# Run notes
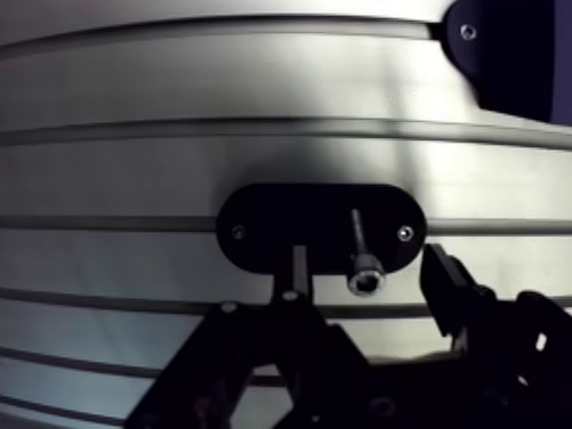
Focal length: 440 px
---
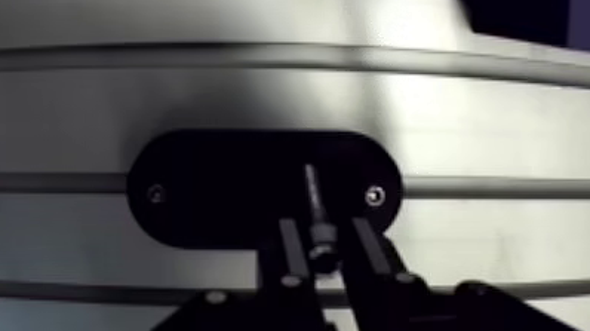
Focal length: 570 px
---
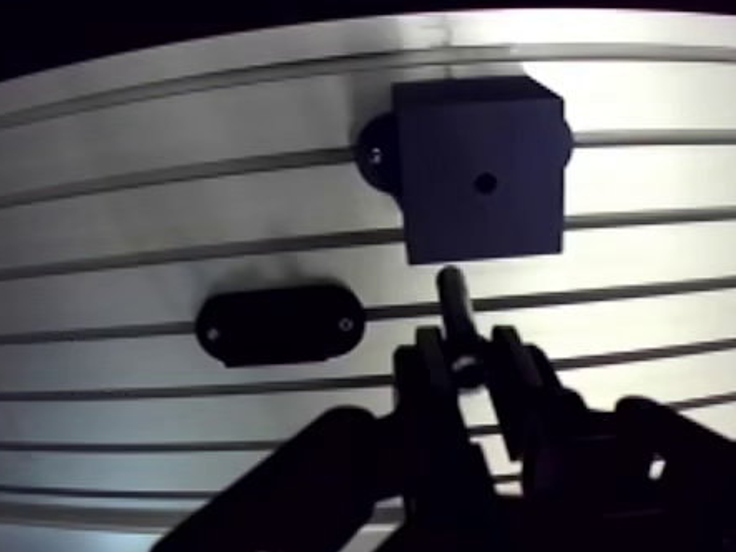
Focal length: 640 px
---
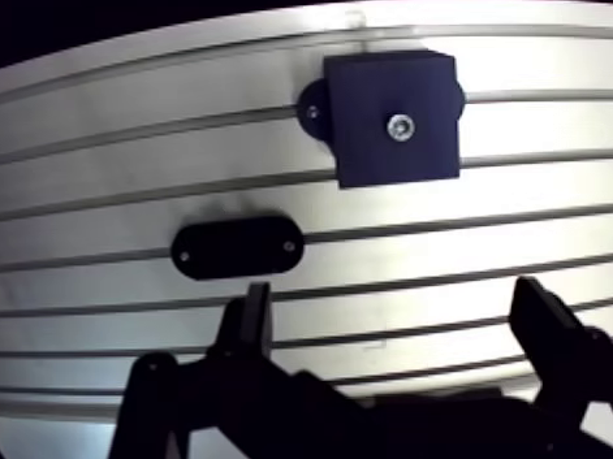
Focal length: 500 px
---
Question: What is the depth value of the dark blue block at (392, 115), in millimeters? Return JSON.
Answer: {"answer_mm": 277}

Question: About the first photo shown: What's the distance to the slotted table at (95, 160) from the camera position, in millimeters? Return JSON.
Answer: {"answer_mm": 214}

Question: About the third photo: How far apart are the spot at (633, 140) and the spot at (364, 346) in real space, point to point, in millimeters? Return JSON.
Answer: {"answer_mm": 207}

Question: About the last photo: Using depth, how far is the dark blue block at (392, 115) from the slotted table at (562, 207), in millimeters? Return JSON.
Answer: {"answer_mm": 196}

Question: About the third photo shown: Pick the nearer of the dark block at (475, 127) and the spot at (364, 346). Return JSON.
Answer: {"answer": "dark block at (475, 127)"}

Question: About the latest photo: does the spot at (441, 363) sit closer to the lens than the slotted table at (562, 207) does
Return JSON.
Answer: {"answer": false}

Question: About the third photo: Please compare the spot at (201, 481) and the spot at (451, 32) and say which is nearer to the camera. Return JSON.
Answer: {"answer": "spot at (451, 32)"}

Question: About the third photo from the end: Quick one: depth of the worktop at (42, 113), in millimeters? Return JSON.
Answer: {"answer_mm": 203}

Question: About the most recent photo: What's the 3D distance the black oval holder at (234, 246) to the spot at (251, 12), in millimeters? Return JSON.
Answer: {"answer_mm": 172}

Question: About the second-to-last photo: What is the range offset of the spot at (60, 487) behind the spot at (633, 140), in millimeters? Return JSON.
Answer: {"answer_mm": 123}

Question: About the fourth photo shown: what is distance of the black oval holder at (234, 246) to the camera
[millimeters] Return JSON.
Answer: {"answer_mm": 374}

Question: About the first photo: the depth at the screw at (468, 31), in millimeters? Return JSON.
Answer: {"answer_mm": 182}

